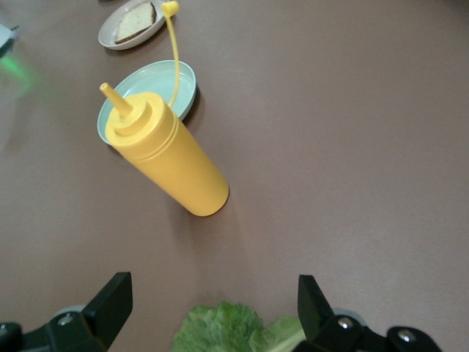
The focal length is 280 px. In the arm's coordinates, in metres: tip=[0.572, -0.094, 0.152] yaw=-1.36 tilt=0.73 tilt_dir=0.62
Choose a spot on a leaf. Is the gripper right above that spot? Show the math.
Leaf: pixel (234, 334)
Where the gripper would land: (276, 307)
Offset right in the image ~ -0.041 m
Offset up in the image ~ -0.023 m
Image right, in the arm's axes = (cos(yaw), sin(yaw)) = (cos(-1.36), sin(-1.36)) = (0.209, -0.978)
Image up, in the arm's axes = (-sin(yaw), cos(yaw)) = (0.978, 0.209)
Move = offset right * image right + offset up * image up = -0.041 * (0.209, -0.978) + (-0.023) * (0.978, 0.209) = (-0.031, 0.035) m
Target = tip + move = (0.572, -0.094) + (-0.031, 0.035) = (0.541, -0.059) m
Distance to move = sqrt((-0.031)**2 + 0.035**2) = 0.047 m
Lined up (within 0.02 m)? 0.047 >= 0.02, so no
